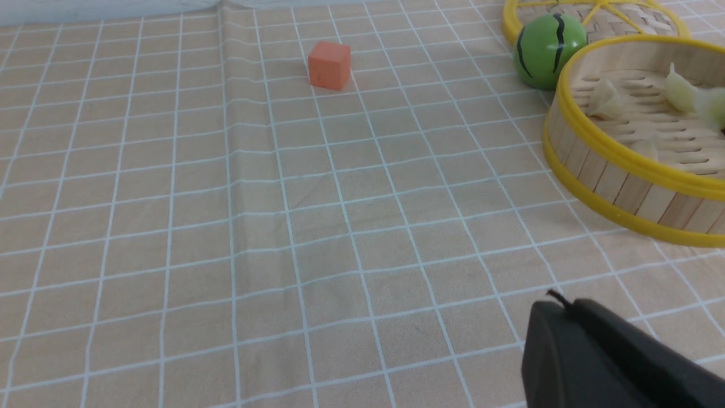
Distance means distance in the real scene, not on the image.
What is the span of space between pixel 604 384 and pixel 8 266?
1.420 ft

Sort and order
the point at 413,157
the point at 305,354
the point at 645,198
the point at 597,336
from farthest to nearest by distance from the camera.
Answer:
the point at 413,157 > the point at 645,198 > the point at 305,354 > the point at 597,336

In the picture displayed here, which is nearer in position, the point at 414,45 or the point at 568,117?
the point at 568,117

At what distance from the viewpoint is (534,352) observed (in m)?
0.110

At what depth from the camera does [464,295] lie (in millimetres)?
378

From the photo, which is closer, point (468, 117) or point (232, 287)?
point (232, 287)

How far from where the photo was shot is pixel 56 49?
0.593 m

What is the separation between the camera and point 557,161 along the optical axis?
0.460m

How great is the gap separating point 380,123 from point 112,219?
0.259m

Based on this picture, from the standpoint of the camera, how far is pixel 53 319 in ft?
1.174

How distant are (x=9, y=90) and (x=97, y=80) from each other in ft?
0.286

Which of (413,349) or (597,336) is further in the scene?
(413,349)

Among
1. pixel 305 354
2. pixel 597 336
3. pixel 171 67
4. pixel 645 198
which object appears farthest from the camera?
pixel 171 67

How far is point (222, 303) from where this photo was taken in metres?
0.369

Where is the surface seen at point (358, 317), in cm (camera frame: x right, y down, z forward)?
(-0.5, 7.6, 36.4)

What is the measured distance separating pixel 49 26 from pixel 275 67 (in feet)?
0.975

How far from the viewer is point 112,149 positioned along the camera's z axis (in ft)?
1.570

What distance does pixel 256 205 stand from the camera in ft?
1.423

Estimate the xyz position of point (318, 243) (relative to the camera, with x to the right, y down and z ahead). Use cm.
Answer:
(-3.8, 2.6, 40.8)

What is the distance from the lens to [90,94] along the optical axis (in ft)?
1.757

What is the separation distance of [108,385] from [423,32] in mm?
512

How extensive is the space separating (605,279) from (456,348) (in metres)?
0.134

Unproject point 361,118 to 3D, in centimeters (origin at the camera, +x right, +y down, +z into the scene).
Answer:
(-0.4, -9.4, 52.0)
